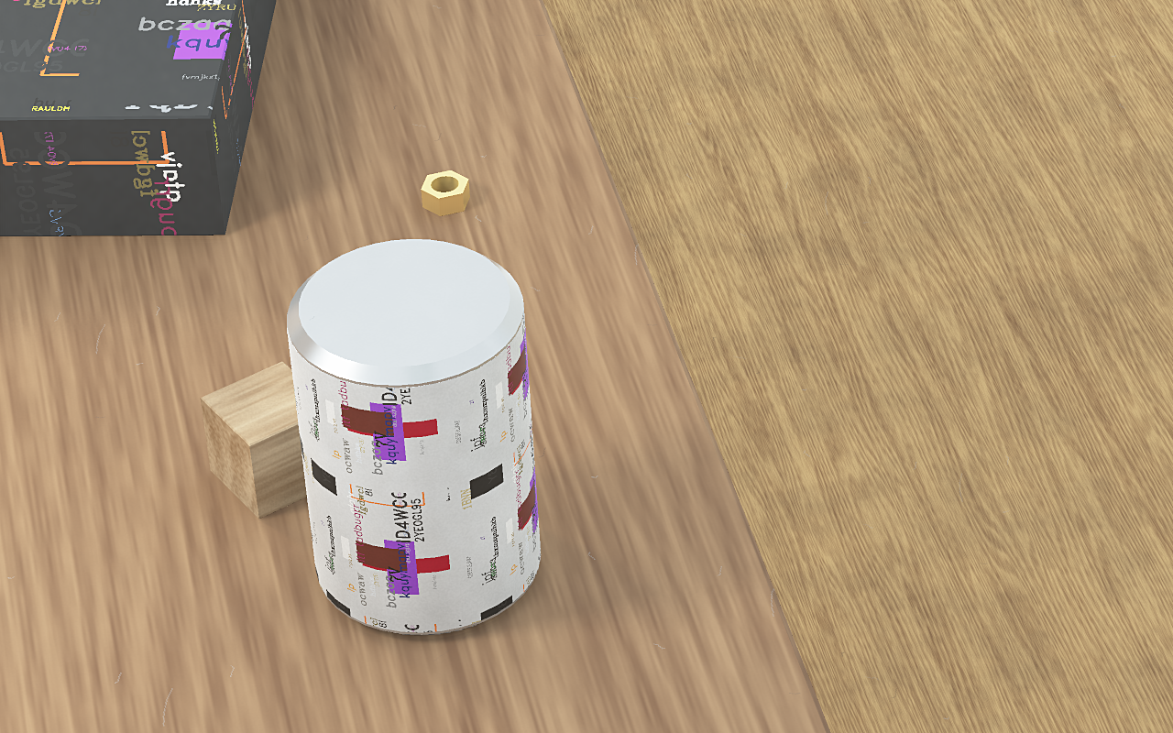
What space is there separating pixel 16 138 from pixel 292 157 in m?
0.114

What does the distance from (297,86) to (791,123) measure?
5.296 feet

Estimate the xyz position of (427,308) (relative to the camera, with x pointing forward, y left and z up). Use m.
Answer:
(1.117, 0.049, 0.018)

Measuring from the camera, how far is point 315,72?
4.678 ft

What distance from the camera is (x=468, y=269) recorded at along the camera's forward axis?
44.57 inches

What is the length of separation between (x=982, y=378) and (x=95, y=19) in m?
1.451

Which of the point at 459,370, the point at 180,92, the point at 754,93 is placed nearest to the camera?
the point at 459,370

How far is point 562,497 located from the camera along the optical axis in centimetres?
121.4

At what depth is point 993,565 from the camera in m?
2.556

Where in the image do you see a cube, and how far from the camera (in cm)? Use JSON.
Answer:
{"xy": [257, 440], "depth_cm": 119.3}

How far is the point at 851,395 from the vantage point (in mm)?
2715

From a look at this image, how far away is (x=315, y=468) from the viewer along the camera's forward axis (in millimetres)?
1135

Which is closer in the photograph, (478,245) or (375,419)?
(375,419)

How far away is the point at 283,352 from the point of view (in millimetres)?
1284

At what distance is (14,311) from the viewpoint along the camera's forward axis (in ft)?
4.297

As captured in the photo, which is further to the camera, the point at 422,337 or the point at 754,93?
the point at 754,93

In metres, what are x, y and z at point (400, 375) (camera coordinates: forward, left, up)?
(1.094, 0.057, -0.003)

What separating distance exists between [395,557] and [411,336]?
76mm
